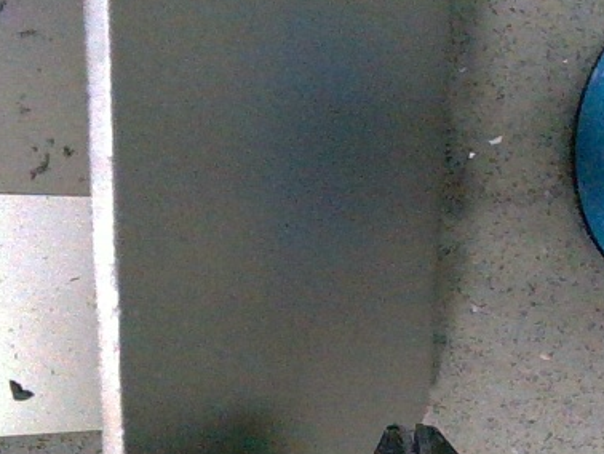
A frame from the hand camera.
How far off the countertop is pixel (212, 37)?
Its height is 16.3cm.
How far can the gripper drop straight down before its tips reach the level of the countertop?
I'd estimate 15.5cm.
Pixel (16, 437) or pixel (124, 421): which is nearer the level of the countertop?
It's pixel (16, 437).
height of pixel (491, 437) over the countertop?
It's 0.0cm up.
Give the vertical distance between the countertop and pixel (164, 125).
It's 17.0cm up.
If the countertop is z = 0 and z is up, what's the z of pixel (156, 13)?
Its height is 17.1cm.
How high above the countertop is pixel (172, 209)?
Its height is 16.9cm.
